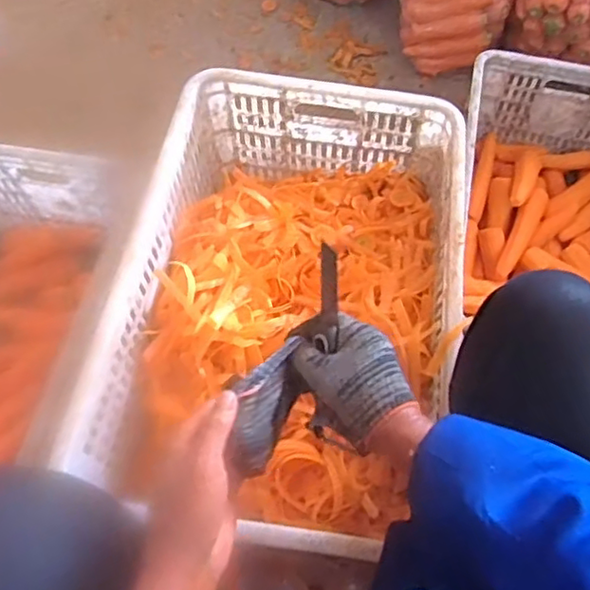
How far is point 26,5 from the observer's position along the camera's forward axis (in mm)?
1416

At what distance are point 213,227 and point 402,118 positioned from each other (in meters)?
0.34

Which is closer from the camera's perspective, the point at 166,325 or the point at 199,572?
the point at 199,572

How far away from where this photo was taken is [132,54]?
1362mm

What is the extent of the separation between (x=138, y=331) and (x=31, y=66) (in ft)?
2.84

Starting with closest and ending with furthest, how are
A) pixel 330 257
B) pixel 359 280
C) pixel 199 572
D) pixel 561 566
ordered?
pixel 561 566, pixel 199 572, pixel 330 257, pixel 359 280

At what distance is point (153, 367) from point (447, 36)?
2.938 ft

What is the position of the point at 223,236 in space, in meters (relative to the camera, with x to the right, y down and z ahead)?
(-0.103, -0.091, 0.895)

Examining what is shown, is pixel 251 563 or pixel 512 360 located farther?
pixel 251 563

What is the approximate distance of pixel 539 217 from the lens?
1036 millimetres

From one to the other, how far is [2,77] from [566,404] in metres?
1.32

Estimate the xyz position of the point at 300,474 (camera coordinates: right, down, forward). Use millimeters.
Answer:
(11, 217, 798)

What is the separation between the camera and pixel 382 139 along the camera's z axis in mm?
965

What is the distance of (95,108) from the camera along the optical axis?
1308mm

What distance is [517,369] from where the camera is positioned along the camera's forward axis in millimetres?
592

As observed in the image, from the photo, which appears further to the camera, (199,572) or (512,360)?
(512,360)

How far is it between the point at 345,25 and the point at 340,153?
0.59m

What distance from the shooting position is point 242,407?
0.52m

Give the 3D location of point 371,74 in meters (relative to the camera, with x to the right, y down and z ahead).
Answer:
(0.178, -0.514, 1.318)

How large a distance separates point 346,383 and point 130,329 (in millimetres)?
370

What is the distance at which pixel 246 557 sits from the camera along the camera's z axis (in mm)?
779

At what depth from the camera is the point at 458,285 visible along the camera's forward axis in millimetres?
742

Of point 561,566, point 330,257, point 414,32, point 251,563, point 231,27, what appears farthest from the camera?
point 231,27
